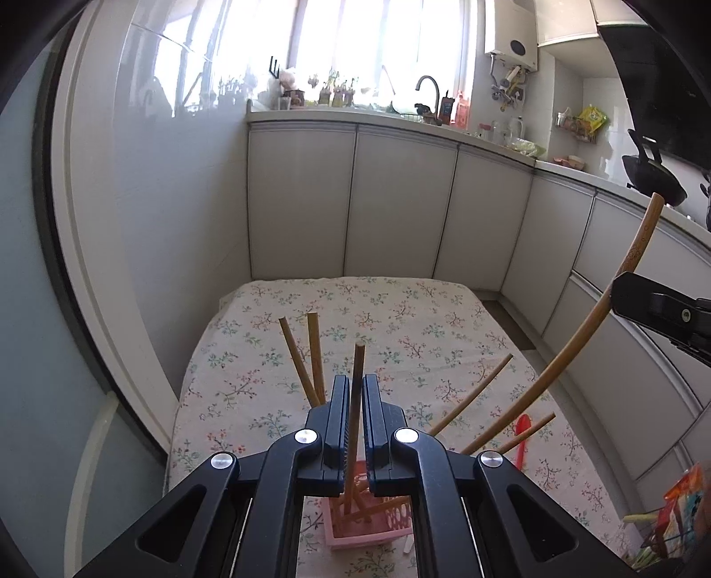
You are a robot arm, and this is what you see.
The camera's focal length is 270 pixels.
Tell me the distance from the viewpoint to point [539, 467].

28.7cm from the camera.

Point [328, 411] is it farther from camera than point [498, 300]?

Nope.

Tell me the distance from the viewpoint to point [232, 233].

It's about 85.6cm away.

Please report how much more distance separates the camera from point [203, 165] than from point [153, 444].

31.3cm.

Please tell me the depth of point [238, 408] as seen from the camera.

34.0cm.

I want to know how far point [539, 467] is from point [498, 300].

Close to 120.1cm.

